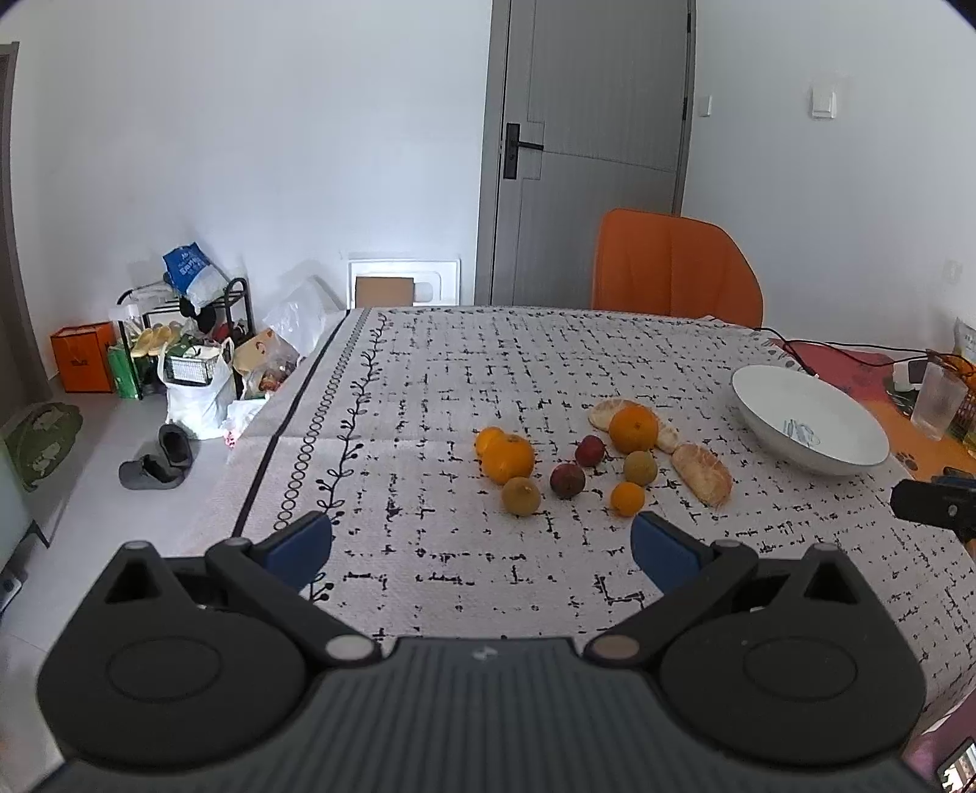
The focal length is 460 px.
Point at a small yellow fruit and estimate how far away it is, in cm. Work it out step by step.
Pixel: (520, 494)
Edges: (501, 496), (540, 496)
Size in the image = 540 − 501 = 39 px
Real size ≈ 2.7 cm
Distance from the camera = focal length × real size ÷ size in the image = 460 × 2.7 ÷ 39 = 31.8 cm
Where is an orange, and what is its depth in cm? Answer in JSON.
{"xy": [635, 427], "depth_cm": 36.4}
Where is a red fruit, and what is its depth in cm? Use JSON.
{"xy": [591, 450], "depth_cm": 35.7}
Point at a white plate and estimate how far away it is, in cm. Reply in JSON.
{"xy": [804, 419], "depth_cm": 43.7}
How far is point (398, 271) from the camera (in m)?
1.776
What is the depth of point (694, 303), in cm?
97.4
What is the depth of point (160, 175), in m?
1.418
